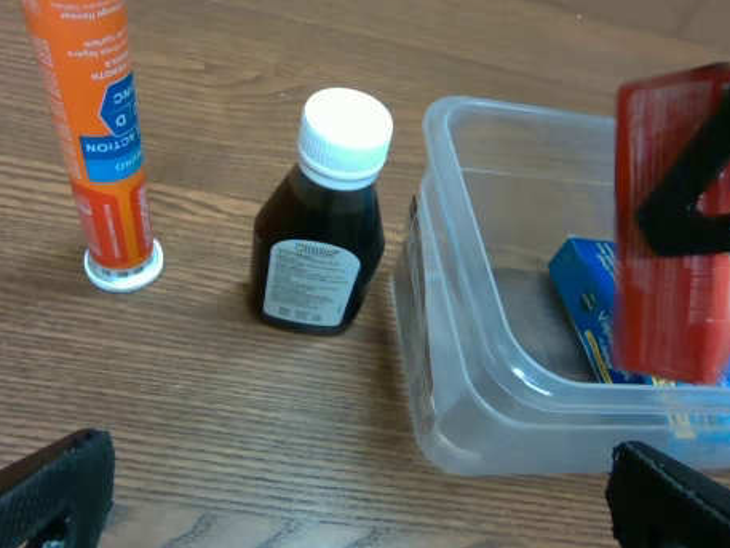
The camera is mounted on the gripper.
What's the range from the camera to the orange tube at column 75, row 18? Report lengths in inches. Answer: Around 5 in.
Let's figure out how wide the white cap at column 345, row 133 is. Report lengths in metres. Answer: Best guess: 0.03 m.
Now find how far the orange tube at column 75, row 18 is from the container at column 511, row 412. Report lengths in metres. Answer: Somewhere around 0.16 m.
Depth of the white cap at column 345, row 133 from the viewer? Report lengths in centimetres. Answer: Depth: 16 cm.
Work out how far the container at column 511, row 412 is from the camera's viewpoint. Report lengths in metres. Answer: I'd estimate 0.14 m.
